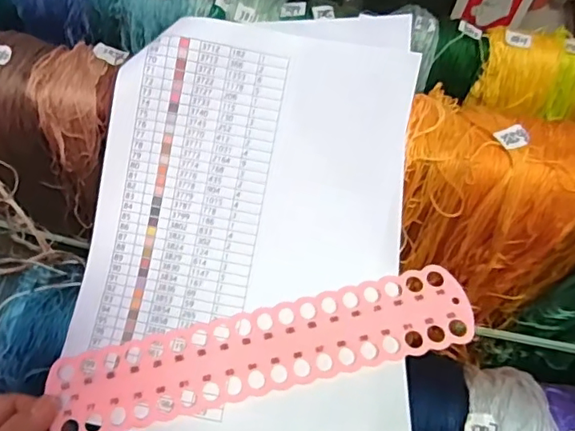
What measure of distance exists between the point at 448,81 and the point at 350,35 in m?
0.243

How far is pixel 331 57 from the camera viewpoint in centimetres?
39.3

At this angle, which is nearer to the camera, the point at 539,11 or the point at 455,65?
the point at 455,65

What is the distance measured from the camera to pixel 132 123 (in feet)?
1.243

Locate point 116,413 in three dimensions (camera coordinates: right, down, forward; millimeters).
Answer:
(-113, 131, 356)

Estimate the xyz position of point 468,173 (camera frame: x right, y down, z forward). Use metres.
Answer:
(0.132, -0.032, 0.418)

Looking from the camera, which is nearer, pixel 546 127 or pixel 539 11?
pixel 546 127

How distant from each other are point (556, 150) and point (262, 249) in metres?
0.229

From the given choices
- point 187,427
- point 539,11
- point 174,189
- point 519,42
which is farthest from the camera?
point 539,11

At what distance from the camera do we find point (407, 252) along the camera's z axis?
0.491 metres

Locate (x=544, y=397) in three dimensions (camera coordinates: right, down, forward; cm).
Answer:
(17.5, 12.4, 39.8)

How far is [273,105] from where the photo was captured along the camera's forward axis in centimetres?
40.0

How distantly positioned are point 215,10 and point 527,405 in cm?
46.8

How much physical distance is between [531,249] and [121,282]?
0.327 m

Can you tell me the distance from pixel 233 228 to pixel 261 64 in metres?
0.122

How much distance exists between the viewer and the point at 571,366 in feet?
2.067

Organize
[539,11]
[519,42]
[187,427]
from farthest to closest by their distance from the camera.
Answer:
[539,11] > [519,42] > [187,427]

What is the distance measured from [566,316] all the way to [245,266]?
32.8 centimetres

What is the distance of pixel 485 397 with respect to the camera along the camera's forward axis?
0.388 metres

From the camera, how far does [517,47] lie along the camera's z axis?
0.587 metres

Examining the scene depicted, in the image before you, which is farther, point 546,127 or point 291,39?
point 546,127

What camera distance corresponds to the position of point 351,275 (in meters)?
0.406

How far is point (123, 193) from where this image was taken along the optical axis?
39.1 cm
